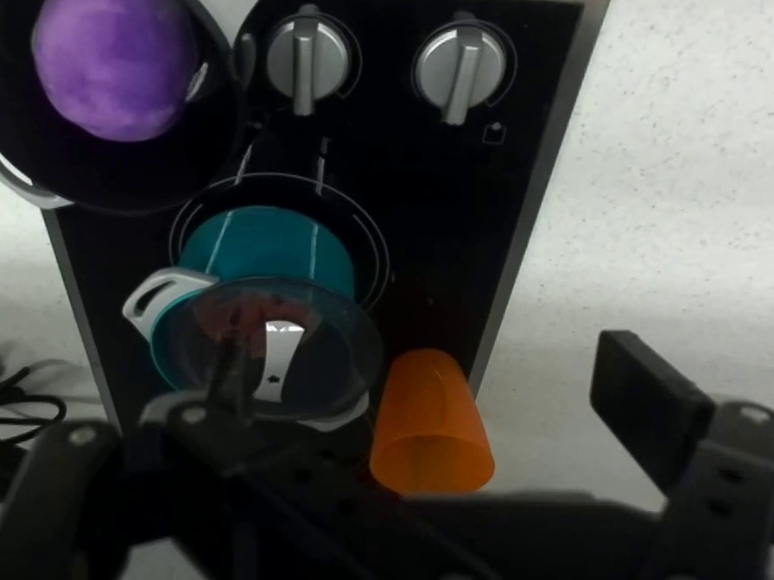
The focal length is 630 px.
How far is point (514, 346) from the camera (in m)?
0.448
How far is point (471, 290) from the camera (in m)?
0.408
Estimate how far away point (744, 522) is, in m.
0.082
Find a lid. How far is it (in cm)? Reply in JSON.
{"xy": [308, 337], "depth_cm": 32.8}
